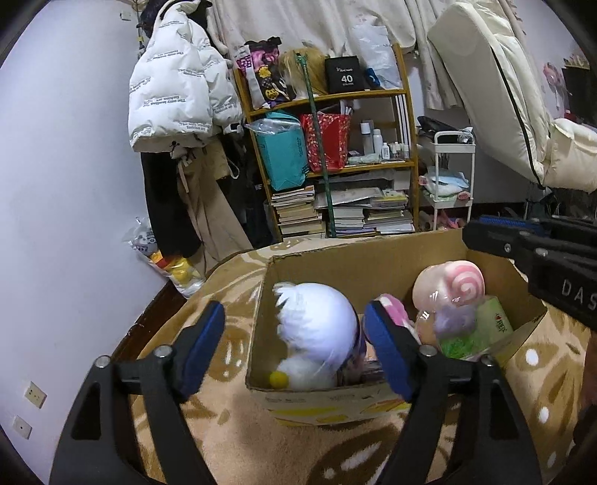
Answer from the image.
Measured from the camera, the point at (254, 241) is 1113mm away.
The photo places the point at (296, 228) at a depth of 1087mm.
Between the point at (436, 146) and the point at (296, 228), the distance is 718mm.
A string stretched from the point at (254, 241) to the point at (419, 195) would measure 825mm.
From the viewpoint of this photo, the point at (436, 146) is 674mm away.
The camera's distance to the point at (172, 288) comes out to 1112mm.
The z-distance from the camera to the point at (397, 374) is 71mm.
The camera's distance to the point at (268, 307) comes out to 202mm.
